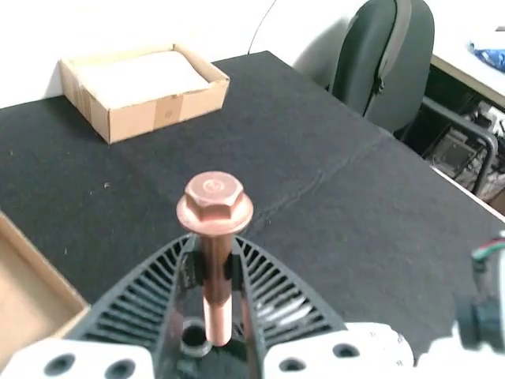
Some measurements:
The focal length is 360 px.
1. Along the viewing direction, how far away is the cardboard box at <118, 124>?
47.6 centimeters
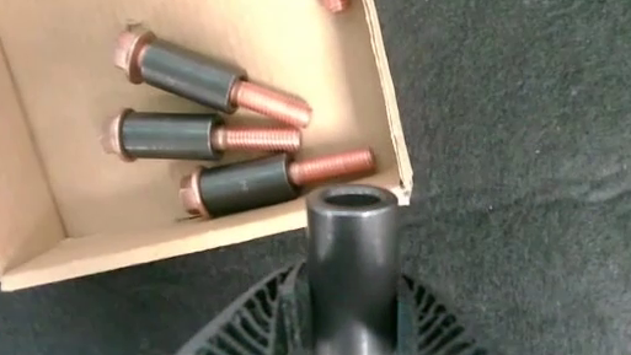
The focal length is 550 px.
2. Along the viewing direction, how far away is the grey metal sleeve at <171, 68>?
20.2 centimeters
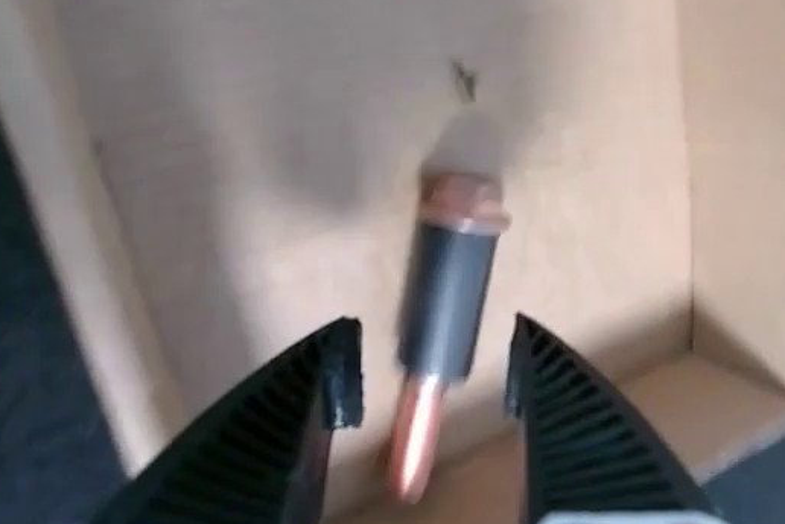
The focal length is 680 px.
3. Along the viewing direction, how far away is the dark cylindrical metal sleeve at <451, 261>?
16.6 centimeters
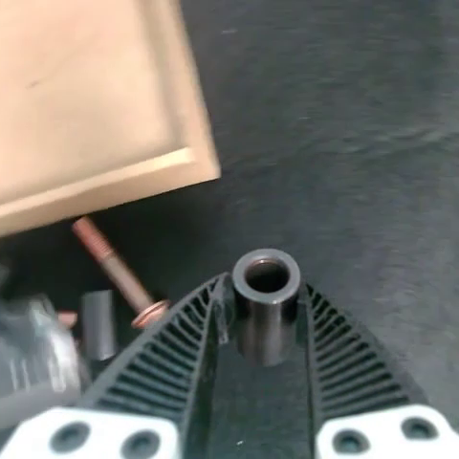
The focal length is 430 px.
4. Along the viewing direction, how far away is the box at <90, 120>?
24.1 centimeters
